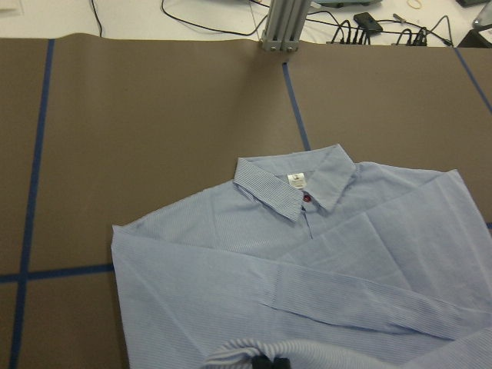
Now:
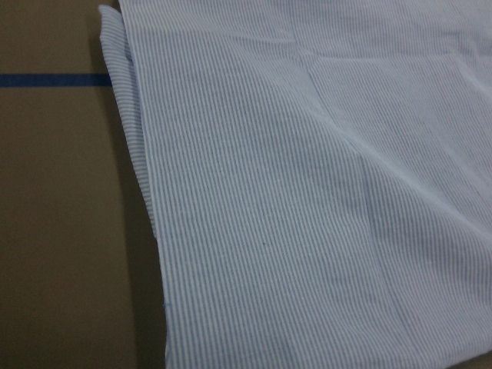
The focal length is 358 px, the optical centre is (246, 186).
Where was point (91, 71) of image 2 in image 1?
[106, 262]
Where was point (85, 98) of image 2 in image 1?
[99, 280]
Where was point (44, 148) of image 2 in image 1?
[77, 311]
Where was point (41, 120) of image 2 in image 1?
[77, 295]
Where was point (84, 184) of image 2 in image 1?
[95, 331]
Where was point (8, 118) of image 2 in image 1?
[62, 295]
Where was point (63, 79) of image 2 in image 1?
[89, 269]
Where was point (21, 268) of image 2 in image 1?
out of view
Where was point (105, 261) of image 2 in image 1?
out of view
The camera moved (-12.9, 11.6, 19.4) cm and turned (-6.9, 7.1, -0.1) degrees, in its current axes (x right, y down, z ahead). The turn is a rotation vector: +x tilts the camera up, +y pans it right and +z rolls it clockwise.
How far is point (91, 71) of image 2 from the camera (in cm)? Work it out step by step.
In image 1: (106, 262)
Lens distortion: small
With the camera's turn undone = (106, 262) rotated by (6.9, -7.1, 0.1) degrees = (55, 221)
Parallax in y = 221 - 71 = 150 px
Pixels from centre = 221 - 186 = 35 px
Depth = (focal length * move down - pixels from centre * move ahead) / parallax = (358 * 11.6 - 35 * 19.4) / 150 = (4152.8 - 679) / 150 = 3473.8 / 150 = 23.2 cm
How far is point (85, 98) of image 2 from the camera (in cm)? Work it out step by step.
In image 1: (99, 280)
Lens distortion: small
With the camera's turn undone = (99, 280) rotated by (6.9, -7.1, 0.1) degrees = (48, 239)
Parallax in y = 239 - 98 = 141 px
Pixels from centre = 239 - 186 = 53 px
Depth = (focal length * move down - pixels from centre * move ahead) / parallax = (358 * 11.6 - 53 * 19.4) / 141 = (4152.8 - 1028.2) / 141 = 3124.6 / 141 = 22.2 cm
